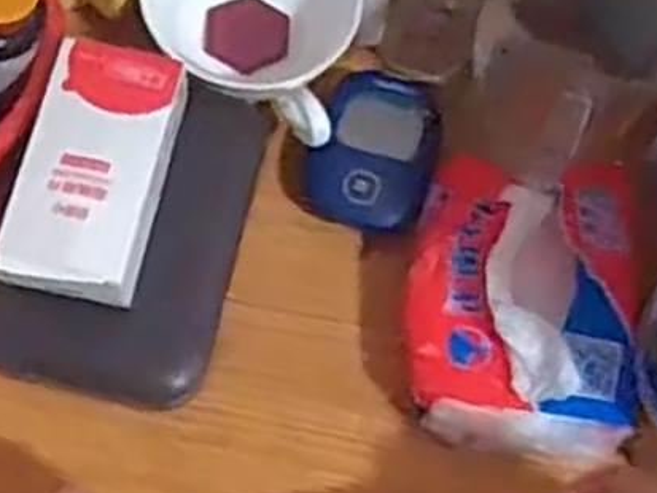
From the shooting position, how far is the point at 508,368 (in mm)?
503

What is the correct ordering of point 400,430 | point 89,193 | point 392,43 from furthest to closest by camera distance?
point 392,43 > point 400,430 > point 89,193

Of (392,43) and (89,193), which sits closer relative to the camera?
(89,193)

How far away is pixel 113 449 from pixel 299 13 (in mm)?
228

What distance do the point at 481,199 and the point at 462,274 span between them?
34mm

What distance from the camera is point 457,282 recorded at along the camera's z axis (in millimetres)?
519

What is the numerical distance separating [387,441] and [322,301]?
72mm

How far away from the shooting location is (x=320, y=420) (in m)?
0.533

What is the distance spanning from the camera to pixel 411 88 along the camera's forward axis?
1.845 ft

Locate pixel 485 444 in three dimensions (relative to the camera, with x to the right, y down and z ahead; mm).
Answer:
(67, 85, 500)

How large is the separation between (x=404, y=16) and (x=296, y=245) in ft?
0.432

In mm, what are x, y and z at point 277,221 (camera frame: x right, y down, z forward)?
(-24, -12, 554)

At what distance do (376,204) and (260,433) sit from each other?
0.120m

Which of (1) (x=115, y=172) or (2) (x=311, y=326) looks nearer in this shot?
(1) (x=115, y=172)

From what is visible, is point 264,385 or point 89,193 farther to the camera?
point 264,385

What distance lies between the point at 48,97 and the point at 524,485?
0.261 metres

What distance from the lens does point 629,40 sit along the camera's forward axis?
0.508m

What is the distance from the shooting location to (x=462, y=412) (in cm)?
50.0

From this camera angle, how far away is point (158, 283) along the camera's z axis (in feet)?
1.686

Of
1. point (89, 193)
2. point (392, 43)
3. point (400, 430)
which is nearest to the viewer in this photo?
point (89, 193)

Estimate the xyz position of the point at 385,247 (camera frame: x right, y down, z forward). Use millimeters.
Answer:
(28, 0, 560)

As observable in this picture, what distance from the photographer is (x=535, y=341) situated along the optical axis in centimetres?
50.0

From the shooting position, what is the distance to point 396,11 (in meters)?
0.587
